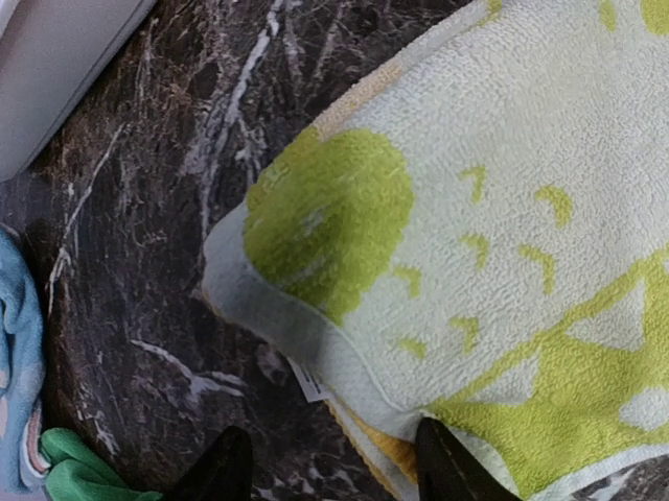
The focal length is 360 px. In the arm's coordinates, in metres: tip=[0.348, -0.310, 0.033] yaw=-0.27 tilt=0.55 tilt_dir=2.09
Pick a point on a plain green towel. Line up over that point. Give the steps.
Plain green towel: at (79, 475)
Where the gripper would land: (350, 420)
Offset right in the picture ≈ -0.175 m
Offset up in the picture ≈ -0.089 m
Picture right, in the arm's axes = (cos(yaw), sin(yaw)) = (cos(-0.27), sin(-0.27)) = (0.964, -0.267)
Picture up, in the arm's axes = (-sin(yaw), cos(yaw)) = (0.267, 0.964)
Move = offset right × picture right + offset up × picture up = -0.175 × (0.964, -0.267) + (-0.089) × (0.267, 0.964) = (-0.192, -0.039) m
Target = tip + move = (0.348, -0.310) + (-0.192, -0.039) = (0.156, -0.349) m
Distance to move = √((-0.192)² + (-0.039)²) = 0.196 m
Already lined up (within 0.02 m)? 0.196 ≥ 0.02, so no
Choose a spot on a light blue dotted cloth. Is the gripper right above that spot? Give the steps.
Light blue dotted cloth: at (26, 378)
Where the gripper would land: (350, 420)
Offset right in the picture ≈ -0.236 m
Offset up in the picture ≈ -0.036 m (as if seen from straight overhead; perspective puts the point's pixel above the landing spot)
Picture right, in the arm's axes = (cos(yaw), sin(yaw)) = (cos(-0.27), sin(-0.27)) = (0.964, -0.267)
Picture up, in the arm's axes = (-sin(yaw), cos(yaw)) = (0.267, 0.964)
Move = offset right × picture right + offset up × picture up = -0.236 × (0.964, -0.267) + (-0.036) × (0.267, 0.964) = (-0.237, 0.028) m
Target = tip + move = (0.348, -0.310) + (-0.237, 0.028) = (0.111, -0.282) m
Distance to move = √((-0.237)² + 0.028²) = 0.239 m
Lined up (within 0.02 m)? 0.239 ≥ 0.02, so no
